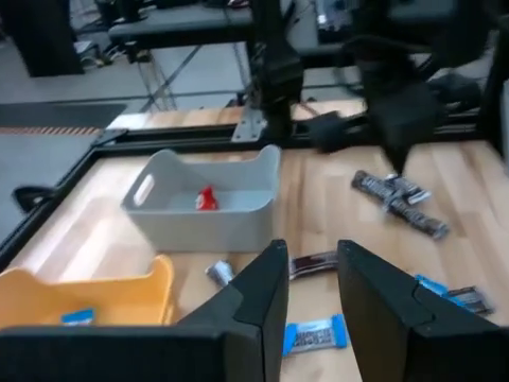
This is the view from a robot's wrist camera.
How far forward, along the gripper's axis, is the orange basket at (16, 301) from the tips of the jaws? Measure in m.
0.211 m

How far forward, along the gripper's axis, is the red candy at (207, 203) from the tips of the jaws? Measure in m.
0.370 m

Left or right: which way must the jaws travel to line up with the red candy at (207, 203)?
left

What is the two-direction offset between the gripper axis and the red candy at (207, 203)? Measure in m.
left: 0.120 m, down: 0.128 m

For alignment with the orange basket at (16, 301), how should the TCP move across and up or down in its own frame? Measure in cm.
left: 30.1 cm, down: 18.2 cm

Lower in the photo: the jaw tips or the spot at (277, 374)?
the spot at (277, 374)

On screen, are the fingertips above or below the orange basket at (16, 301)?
above

